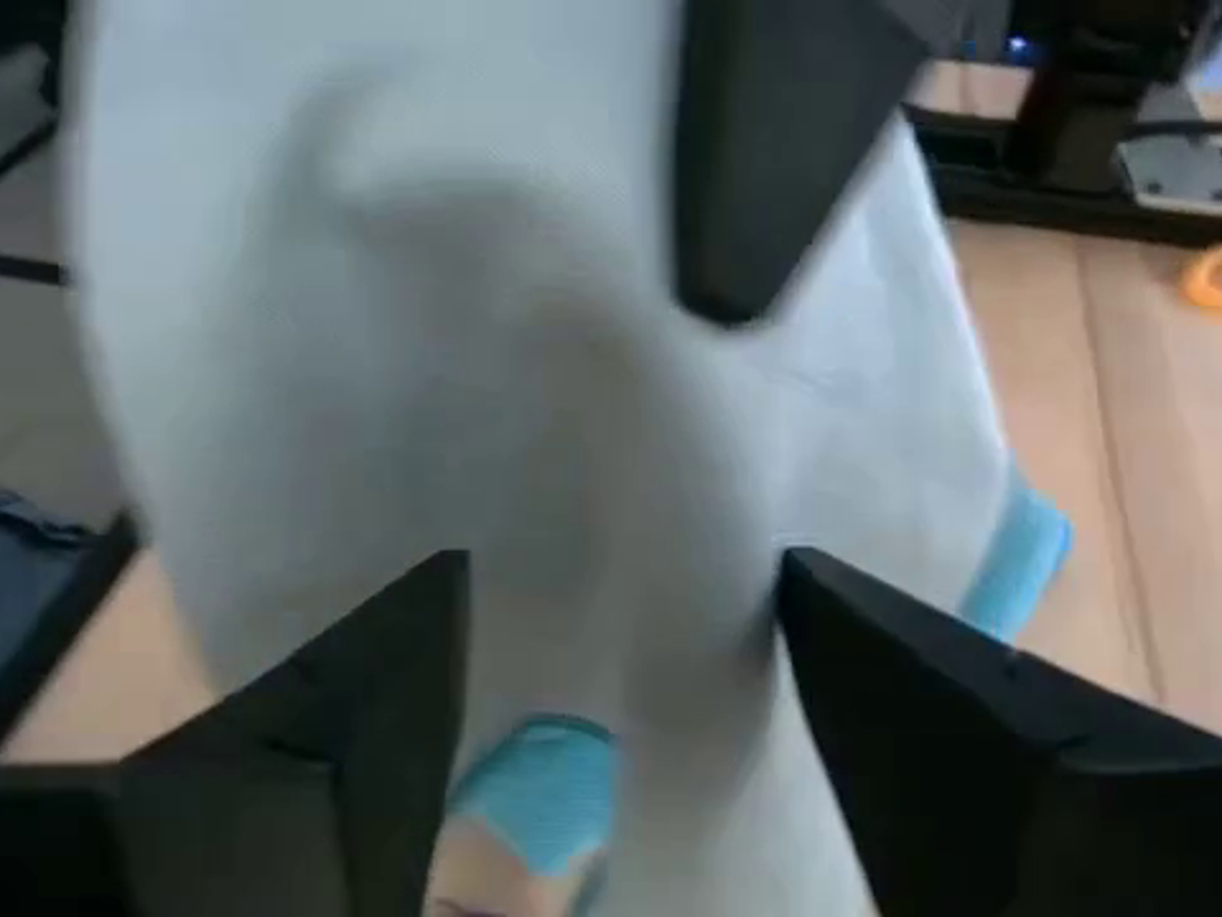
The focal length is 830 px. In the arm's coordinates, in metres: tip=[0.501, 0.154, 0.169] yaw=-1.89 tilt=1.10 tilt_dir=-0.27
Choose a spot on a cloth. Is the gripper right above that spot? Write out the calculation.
Cloth: pixel (594, 459)
Where the gripper would land: (644, 594)
Error right in the picture ≈ -0.005 m
Error up in the picture ≈ 0.007 m
Picture right, in the arm's axes = (cos(yaw), sin(yaw)) = (cos(-1.89), sin(-1.89)) = (-0.314, -0.949)
Picture up, in the arm's axes = (-sin(yaw), cos(yaw)) = (0.949, -0.314)
Move = error right × picture right + error up × picture up = -0.005 × (-0.314, -0.949) + 0.007 × (0.949, -0.314) = (0.008, 0.003) m
New position = tip + move = (0.501, 0.154) + (0.008, 0.003) = (0.509, 0.157) m
Length of the move = √(0.008² + 0.003²) = 0.009 m
Lined up (within 0.02 m)? 0.009 < 0.02, so yes
